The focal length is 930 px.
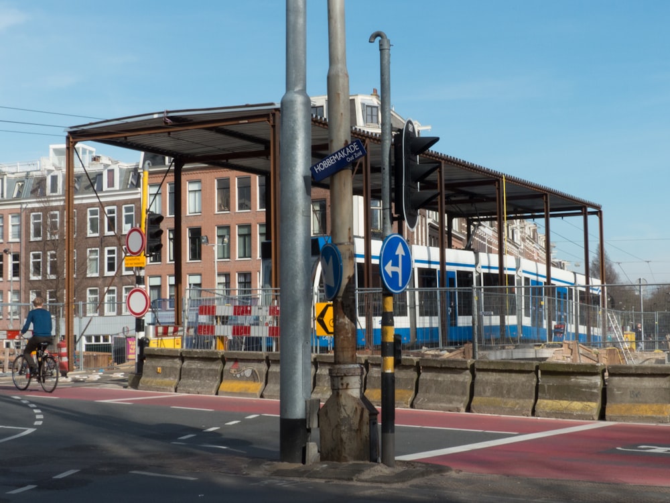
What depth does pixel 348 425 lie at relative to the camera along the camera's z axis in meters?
9.44

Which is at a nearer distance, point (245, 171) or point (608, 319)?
point (608, 319)

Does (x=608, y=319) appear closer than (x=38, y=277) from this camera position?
Yes

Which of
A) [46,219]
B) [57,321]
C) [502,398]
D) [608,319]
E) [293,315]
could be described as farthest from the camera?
[46,219]

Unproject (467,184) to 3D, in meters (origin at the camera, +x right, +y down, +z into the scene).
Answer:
(5.45, -2.77, 38.41)

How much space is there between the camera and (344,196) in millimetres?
9633

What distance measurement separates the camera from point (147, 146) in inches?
1152

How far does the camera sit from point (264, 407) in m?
16.9

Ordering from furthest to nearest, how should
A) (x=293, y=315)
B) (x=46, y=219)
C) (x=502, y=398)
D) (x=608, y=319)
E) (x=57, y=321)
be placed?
(x=46, y=219)
(x=57, y=321)
(x=608, y=319)
(x=502, y=398)
(x=293, y=315)

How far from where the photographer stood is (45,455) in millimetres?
10648

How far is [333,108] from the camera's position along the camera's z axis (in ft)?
31.8

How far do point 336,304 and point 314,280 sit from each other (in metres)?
17.6

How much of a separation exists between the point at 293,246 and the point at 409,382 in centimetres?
753

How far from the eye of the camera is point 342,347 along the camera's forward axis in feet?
31.2

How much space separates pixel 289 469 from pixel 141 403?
8548mm

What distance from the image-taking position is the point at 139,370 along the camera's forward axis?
20797 mm

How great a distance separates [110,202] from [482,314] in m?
56.5

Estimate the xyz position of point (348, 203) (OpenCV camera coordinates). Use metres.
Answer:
(0.14, -0.50, 9.68)

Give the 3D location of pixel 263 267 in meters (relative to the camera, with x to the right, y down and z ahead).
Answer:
(-2.30, 0.51, 30.08)

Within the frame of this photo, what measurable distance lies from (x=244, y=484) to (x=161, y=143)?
2127 centimetres

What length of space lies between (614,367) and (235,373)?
7.87 meters

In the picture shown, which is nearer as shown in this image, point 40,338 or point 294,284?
point 294,284

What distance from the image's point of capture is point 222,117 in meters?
25.5
